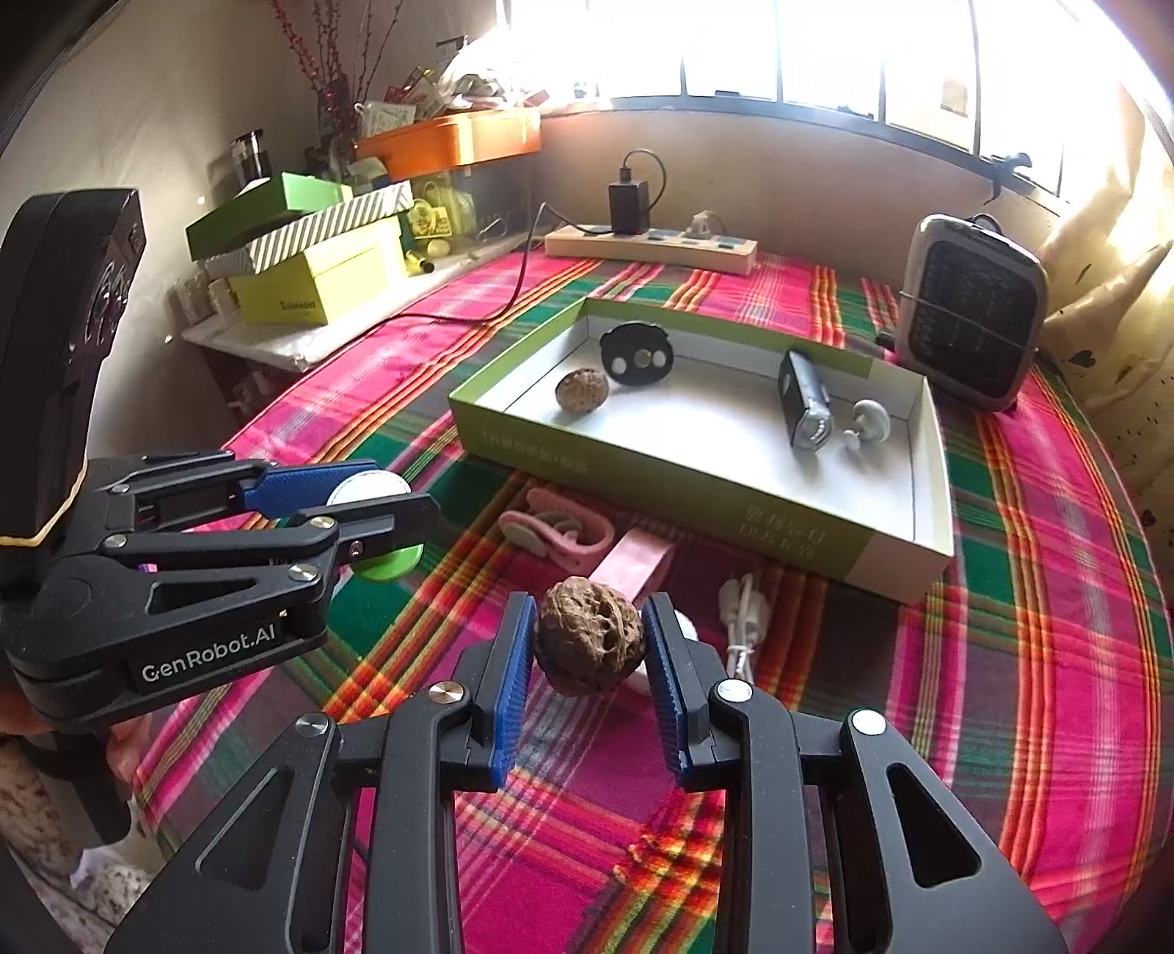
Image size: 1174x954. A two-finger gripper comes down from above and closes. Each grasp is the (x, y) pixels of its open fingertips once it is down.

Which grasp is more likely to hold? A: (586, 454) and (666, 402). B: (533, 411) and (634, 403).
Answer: B

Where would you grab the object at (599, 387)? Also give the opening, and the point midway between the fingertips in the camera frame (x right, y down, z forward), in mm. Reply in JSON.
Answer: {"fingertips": [[533, 416], [632, 398]], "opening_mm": 59, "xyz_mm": [0, -50, 259]}

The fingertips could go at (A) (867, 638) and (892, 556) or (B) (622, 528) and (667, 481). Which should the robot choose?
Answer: B

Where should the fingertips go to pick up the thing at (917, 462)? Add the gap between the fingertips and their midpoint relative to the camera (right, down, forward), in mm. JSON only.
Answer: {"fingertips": [[774, 428], [836, 437]], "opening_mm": 38, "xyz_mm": [124, -34, 229]}

